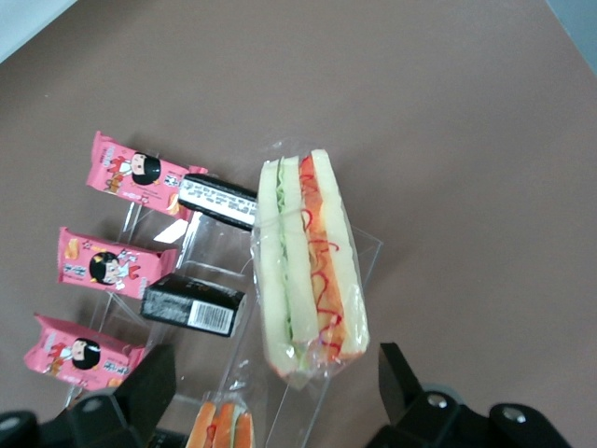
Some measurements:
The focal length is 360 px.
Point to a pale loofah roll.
No pale loofah roll in view, so I can't say.
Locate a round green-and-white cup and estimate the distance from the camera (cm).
I can't spot any round green-and-white cup.
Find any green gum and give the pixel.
I can't find the green gum in this picture.
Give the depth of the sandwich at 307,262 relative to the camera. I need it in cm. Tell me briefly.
Around 19.6 centimetres.
